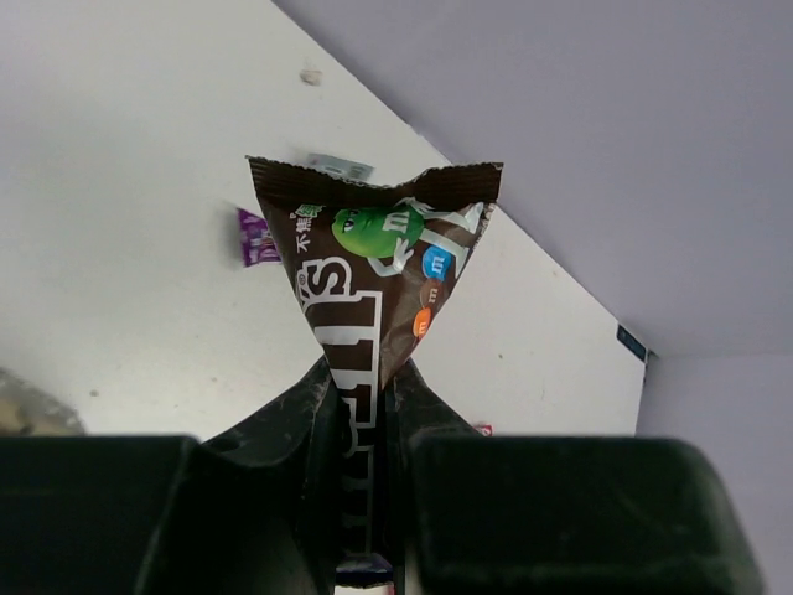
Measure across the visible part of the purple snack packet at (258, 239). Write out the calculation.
Actual size ≈ 5.0 cm
Edges: (255, 215), (262, 262)
Apparent size = √((262 - 255)² + (262 - 215)²) = 48 px
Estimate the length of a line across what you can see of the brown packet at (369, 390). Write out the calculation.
Actual size ≈ 8.6 cm
Edges: (366, 555), (374, 186)
Apparent size = √((374 - 366)² + (555 - 186)²) = 369 px
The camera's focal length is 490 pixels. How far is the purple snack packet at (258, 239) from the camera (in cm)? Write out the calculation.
Depth = focal length · actual size / apparent size = 490 · 5.0 / 48 = 51.0 cm
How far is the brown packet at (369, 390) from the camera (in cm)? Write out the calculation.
Depth = focal length · actual size / apparent size = 490 · 8.6 / 369 = 11.4 cm
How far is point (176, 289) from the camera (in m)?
0.485
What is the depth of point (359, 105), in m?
0.650
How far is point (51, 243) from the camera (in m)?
0.430
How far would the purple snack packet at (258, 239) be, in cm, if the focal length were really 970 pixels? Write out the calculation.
Depth = focal length · actual size / apparent size = 970 · 5.0 / 48 = 101.0 cm
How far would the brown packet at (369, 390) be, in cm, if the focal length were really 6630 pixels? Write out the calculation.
Depth = focal length · actual size / apparent size = 6630 · 8.6 / 369 = 154.5 cm
